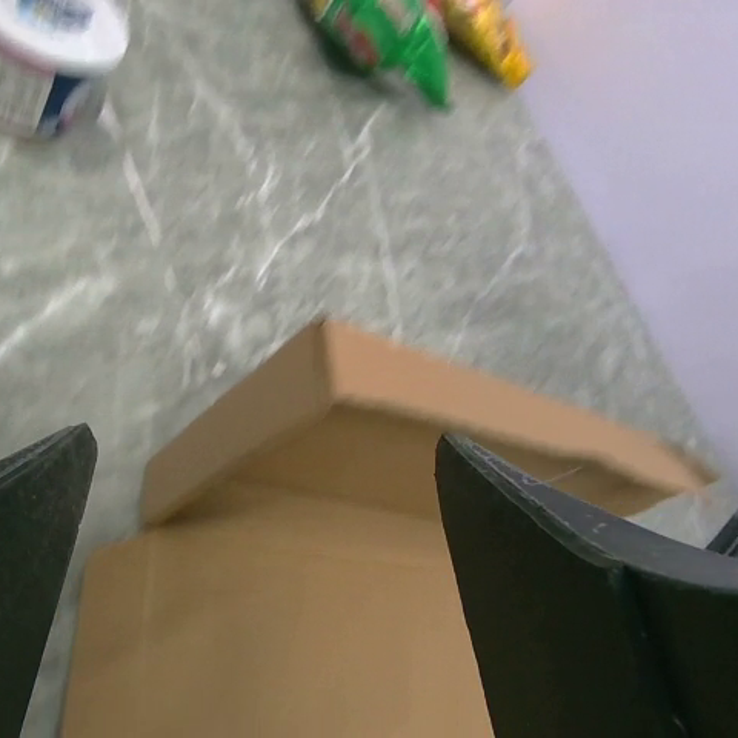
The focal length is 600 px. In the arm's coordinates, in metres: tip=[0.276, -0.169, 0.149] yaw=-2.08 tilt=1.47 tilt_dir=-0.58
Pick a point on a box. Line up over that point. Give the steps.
Box: at (282, 603)
Spot straight below the gripper: (89, 560)
Error right in the picture ≈ 0.093 m
Error up in the picture ≈ -0.005 m
Picture right, in the arm's axes = (cos(yaw), sin(yaw)) = (cos(-2.08), sin(-2.08)) = (-0.487, -0.873)
Picture up, in the arm's axes = (-sin(yaw), cos(yaw)) = (0.873, -0.487)
Move = error right × picture right + error up × picture up = 0.093 × (-0.487, -0.873) + (-0.005) × (0.873, -0.487) = (-0.050, -0.079) m
New position = tip + move = (0.276, -0.169) + (-0.050, -0.079) = (0.226, -0.248) m
Distance to move = √((-0.050)² + (-0.079)²) = 0.093 m
Lined up before the move (within 0.02 m)? 0.093 ≥ 0.02, so no
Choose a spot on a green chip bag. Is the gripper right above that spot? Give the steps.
Green chip bag: at (385, 34)
Spot straight below the gripper: (89, 560)
Error right in the picture ≈ 0.127 m
Error up in the picture ≈ 0.403 m
Picture right, in the arm's axes = (cos(yaw), sin(yaw)) = (cos(-2.08), sin(-2.08)) = (-0.487, -0.873)
Picture up, in the arm's axes = (-sin(yaw), cos(yaw)) = (0.873, -0.487)
Move = error right × picture right + error up × picture up = 0.127 × (-0.487, -0.873) + 0.403 × (0.873, -0.487) = (0.290, -0.307) m
New position = tip + move = (0.276, -0.169) + (0.290, -0.307) = (0.566, -0.476) m
Distance to move = √(0.290² + (-0.307)²) = 0.422 m
Lined up (within 0.02 m)? 0.422 ≥ 0.02, so no
